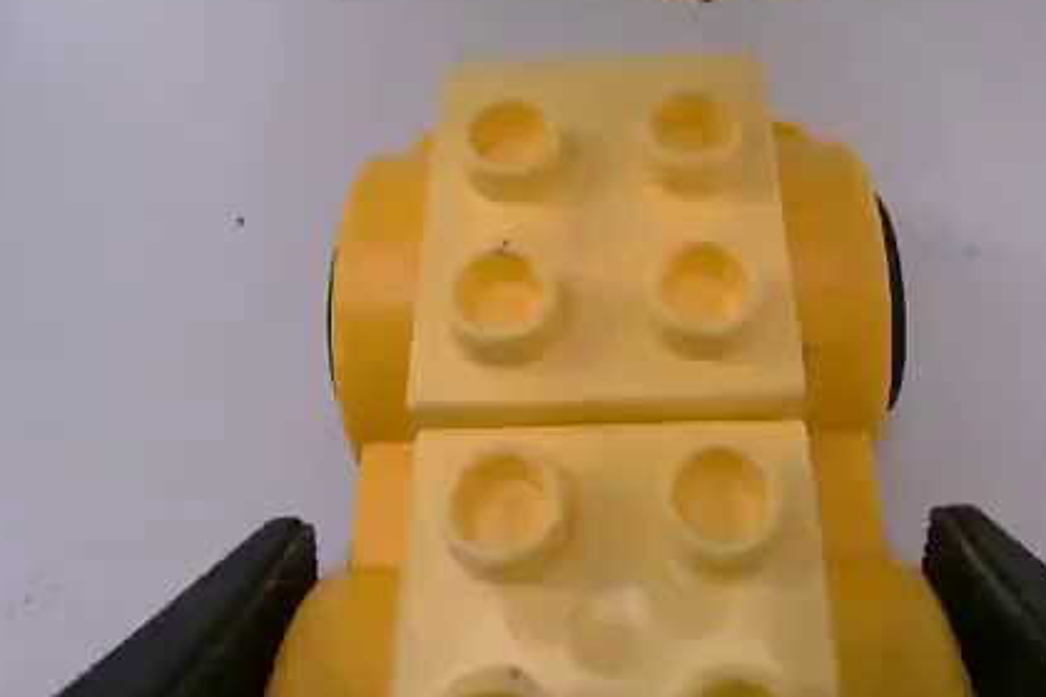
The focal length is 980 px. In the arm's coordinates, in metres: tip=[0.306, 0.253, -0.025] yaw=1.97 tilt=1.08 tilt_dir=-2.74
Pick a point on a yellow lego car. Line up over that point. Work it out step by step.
Yellow lego car: at (601, 242)
Spot straight below the gripper: (632, 570)
Gap right in the image ≈ -0.002 m
Gap up in the image ≈ 0.023 m
Image right, in the arm's axes = (cos(yaw), sin(yaw)) = (cos(1.97), sin(1.97)) = (-0.389, 0.921)
Image up, in the arm's axes = (-sin(yaw), cos(yaw)) = (-0.921, -0.389)
Move = gap right * image right + gap up * image up = -0.002 * (-0.389, 0.921) + 0.023 * (-0.921, -0.389) = (-0.020, -0.011) m
Goal = tip + move = (0.306, 0.253) + (-0.020, -0.011) = (0.286, 0.242) m
Length of the move = sqrt((-0.020)^2 + (-0.011)^2) = 0.023 m
Lined up already (within 0.02 m)? 0.023 >= 0.02, so no
